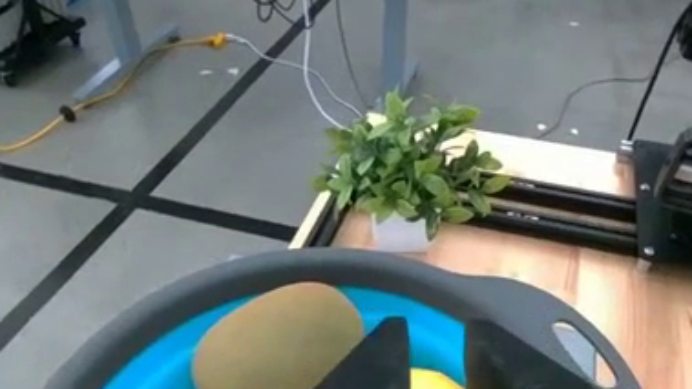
Prompt: In terms of distance from the camera, does the spot at x=448, y=123 exceed the spot at x=265, y=190? True or false?
Response: false

Prompt: what depth is the spot at x=581, y=167 at
Answer in a sentence.
Response: The spot at x=581, y=167 sits 69 centimeters from the camera.

Prompt: The spot at x=251, y=123 — depth? Answer in a sentence.
Response: The distance between the lens and the spot at x=251, y=123 is 237 centimeters.

Prompt: How far from the camera would you say the spot at x=125, y=227 is? Answer in a sentence.
Response: Seen from the camera, the spot at x=125, y=227 lies at a depth of 191 centimeters.

